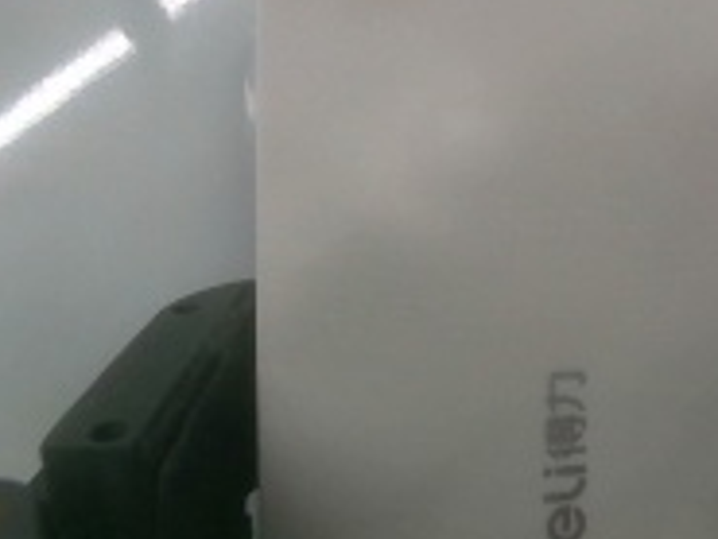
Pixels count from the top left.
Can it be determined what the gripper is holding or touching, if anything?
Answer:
No, any point of contact is hidden from view, so it cannot be confirmed whether the gripper is holding or touching anything.
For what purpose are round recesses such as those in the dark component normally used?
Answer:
Such recesses normally accommodate screws or similar fasteners.
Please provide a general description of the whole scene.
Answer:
A plain, pale grey surface with grey printed lettering running vertically fills most of the view on the right. At the lower left, a dark, angular component is partly hidden behind its straight edge. The background at the left is a smooth, light grey surface with bright streaks of light at the top.
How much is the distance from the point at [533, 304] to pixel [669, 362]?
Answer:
0.7 in
